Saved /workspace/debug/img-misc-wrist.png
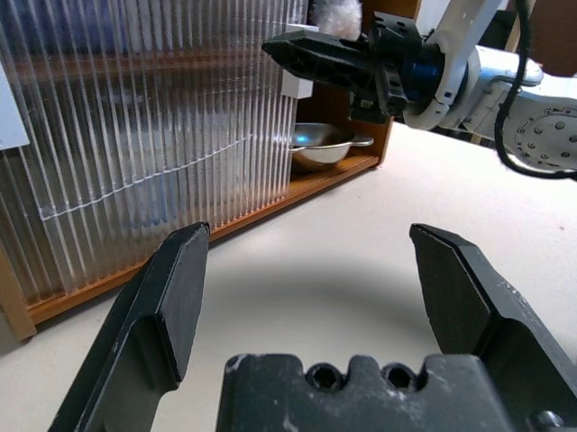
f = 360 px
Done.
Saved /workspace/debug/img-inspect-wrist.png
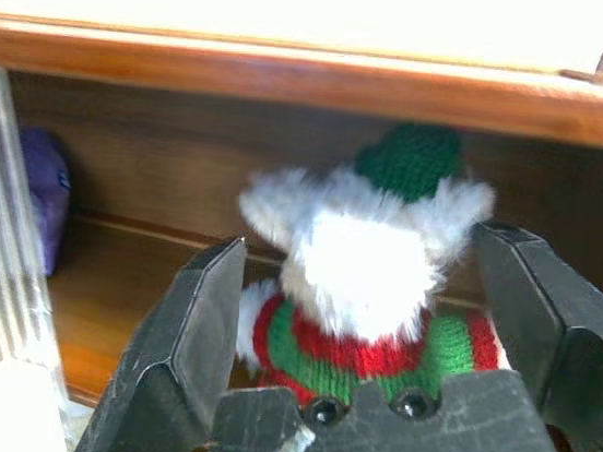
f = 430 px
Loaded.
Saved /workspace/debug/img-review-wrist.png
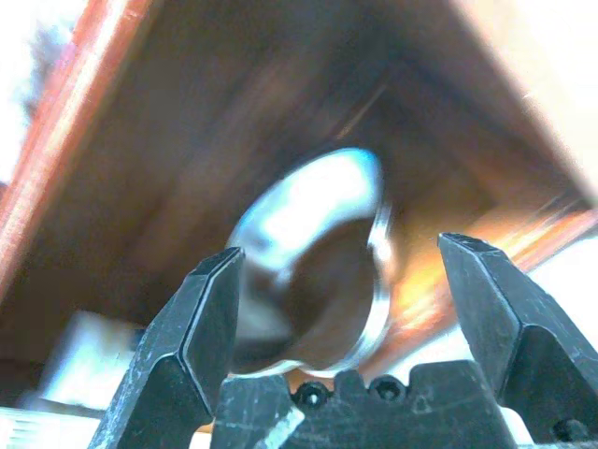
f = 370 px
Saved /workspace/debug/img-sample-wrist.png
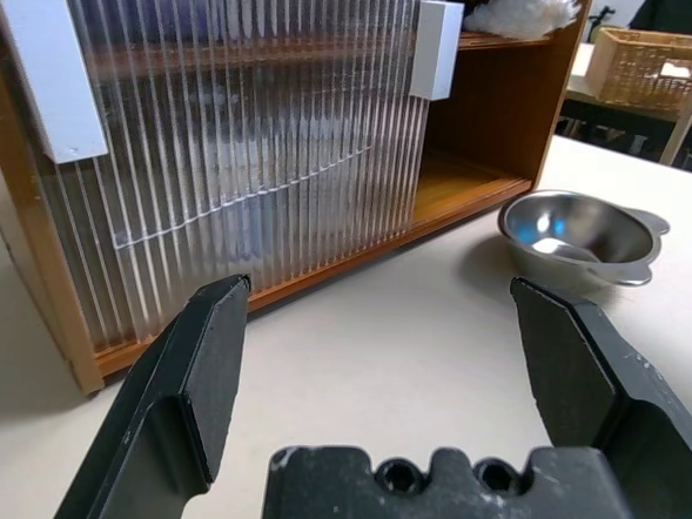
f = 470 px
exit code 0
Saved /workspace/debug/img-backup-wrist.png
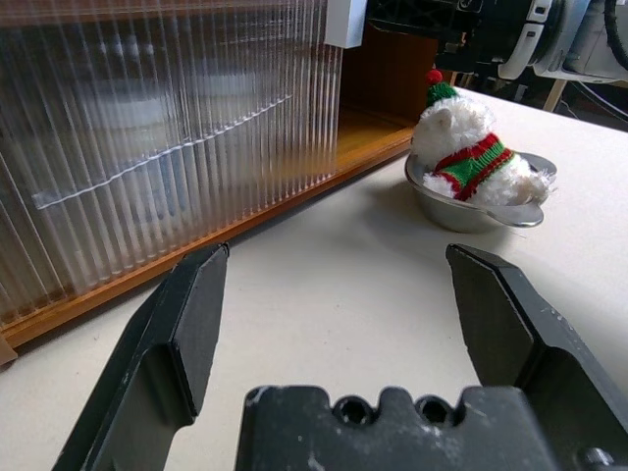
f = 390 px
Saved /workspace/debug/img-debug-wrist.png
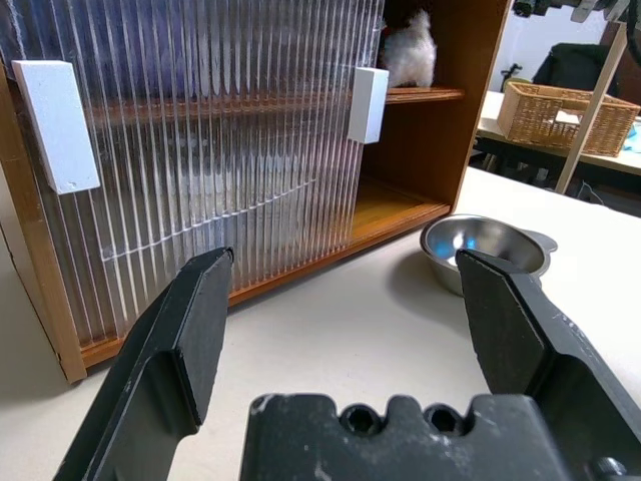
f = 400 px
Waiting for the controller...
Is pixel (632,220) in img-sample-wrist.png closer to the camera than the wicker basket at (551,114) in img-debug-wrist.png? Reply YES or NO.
YES
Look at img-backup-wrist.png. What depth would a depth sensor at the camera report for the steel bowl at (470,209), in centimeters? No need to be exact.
About 30 centimeters
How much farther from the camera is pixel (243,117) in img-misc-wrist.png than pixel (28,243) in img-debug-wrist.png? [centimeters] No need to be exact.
10 centimeters
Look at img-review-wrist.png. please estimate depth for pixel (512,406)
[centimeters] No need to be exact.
About 8 centimeters
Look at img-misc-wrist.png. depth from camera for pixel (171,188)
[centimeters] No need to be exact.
About 27 centimeters
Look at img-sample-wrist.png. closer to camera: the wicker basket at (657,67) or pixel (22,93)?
Pixel (22,93)
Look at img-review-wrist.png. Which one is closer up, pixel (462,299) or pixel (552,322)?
Pixel (552,322)
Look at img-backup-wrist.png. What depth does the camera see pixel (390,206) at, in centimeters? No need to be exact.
About 35 centimeters
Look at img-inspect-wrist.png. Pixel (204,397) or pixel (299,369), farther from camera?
Pixel (299,369)
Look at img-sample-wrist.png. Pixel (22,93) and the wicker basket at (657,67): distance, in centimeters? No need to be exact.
About 117 centimeters
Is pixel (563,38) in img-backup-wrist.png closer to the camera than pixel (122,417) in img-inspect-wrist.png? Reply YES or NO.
NO
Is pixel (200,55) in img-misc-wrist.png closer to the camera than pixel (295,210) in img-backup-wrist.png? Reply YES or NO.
YES
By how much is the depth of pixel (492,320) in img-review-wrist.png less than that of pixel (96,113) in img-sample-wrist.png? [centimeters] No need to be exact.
11 centimeters
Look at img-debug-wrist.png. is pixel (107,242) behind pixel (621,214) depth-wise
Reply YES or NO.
NO
